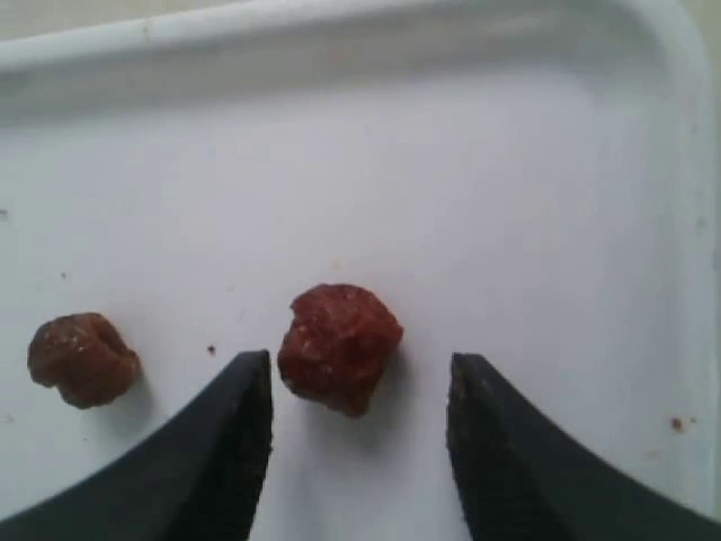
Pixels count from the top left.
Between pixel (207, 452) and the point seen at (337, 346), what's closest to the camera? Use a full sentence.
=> Out of pixel (207, 452) and the point seen at (337, 346), closest to the camera is pixel (207, 452).
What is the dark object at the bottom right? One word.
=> Finger
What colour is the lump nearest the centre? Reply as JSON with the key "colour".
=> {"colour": "reddish-brown"}
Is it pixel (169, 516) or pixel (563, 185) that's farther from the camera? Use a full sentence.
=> As for pixel (169, 516) and pixel (563, 185), the farther away is pixel (563, 185).
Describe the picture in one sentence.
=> Two small, wrinkled reddish-brown lumps sit on a white tray, with a gripper's two dark fingers reaching in on either side of one of them.
